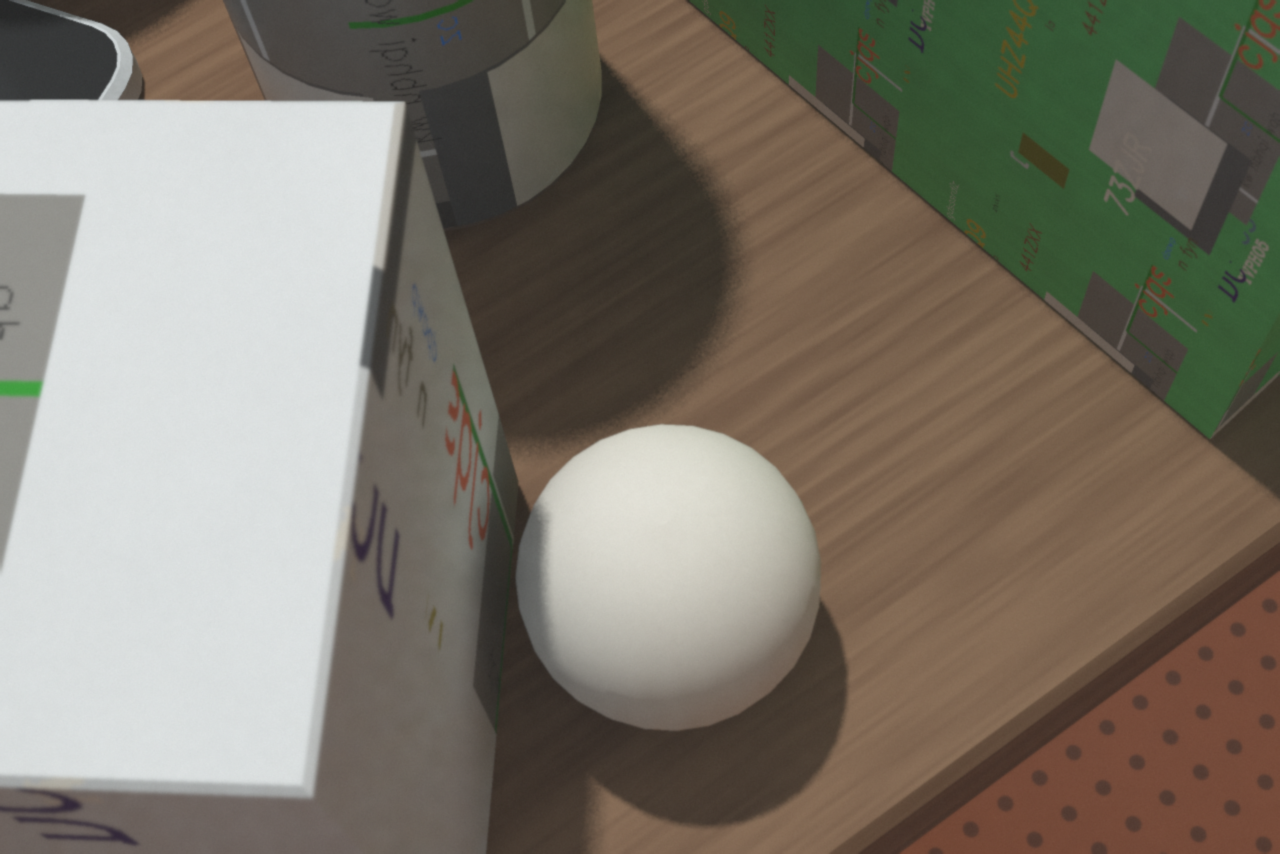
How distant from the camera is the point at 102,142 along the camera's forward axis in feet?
0.564

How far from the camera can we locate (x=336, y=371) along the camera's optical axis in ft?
0.522

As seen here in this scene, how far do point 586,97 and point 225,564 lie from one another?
5.40 inches

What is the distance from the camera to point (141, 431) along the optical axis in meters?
0.157

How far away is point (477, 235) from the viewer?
276 millimetres

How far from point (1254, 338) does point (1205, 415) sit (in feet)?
0.080

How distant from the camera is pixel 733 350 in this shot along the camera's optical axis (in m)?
0.264

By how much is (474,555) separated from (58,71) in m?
0.124

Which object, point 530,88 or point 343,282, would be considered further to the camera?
point 530,88

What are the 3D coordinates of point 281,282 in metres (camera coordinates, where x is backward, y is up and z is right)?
(-0.163, 0.014, -0.034)

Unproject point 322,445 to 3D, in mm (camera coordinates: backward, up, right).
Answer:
(-156, -2, -28)

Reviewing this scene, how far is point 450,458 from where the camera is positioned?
0.660 feet

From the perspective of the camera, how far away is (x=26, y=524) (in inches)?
6.07

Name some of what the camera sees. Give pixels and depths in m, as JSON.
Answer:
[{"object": "ball", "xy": [669, 577], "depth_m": 0.208}]

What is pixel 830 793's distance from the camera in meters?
0.234

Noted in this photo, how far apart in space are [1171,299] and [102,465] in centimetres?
14.6

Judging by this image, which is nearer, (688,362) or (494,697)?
(494,697)

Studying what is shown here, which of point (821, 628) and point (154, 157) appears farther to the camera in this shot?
point (821, 628)
